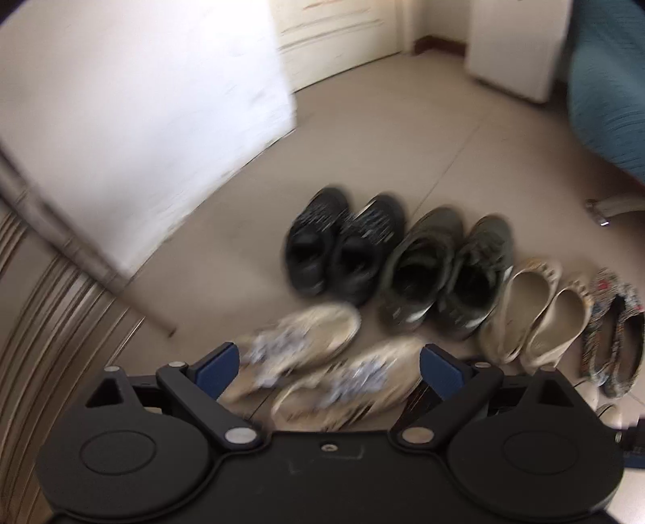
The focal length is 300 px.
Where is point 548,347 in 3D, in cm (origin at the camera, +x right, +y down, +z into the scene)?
(36.5, 11.8, 39.9)

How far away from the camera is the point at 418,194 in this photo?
62.6 centimetres

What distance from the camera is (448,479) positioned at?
45 mm

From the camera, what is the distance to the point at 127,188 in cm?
50.7

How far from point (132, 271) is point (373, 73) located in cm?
107.1

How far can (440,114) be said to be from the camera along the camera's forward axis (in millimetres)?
786

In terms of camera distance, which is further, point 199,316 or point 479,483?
point 199,316

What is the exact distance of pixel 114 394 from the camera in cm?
7.4

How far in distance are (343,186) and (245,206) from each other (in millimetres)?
232

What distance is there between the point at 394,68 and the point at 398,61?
98 mm

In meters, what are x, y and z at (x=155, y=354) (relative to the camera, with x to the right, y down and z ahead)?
(-0.347, 0.154, 0.510)

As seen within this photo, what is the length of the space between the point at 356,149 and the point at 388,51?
0.769 m

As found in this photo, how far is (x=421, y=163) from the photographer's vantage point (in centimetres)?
67.7

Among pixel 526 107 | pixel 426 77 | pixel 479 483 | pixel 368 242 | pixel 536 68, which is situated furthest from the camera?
pixel 426 77

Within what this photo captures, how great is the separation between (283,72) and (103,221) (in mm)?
572

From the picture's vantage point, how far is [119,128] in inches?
16.59

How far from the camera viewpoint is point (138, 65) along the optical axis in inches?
14.58

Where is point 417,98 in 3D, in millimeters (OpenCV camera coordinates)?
(288, -590, 844)

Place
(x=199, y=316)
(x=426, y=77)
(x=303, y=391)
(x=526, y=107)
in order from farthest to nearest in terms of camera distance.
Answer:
1. (x=426, y=77)
2. (x=526, y=107)
3. (x=199, y=316)
4. (x=303, y=391)

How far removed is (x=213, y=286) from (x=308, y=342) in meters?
0.247

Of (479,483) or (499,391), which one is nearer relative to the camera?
(479,483)

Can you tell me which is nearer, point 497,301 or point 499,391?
point 499,391

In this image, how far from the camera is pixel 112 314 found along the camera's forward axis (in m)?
0.561
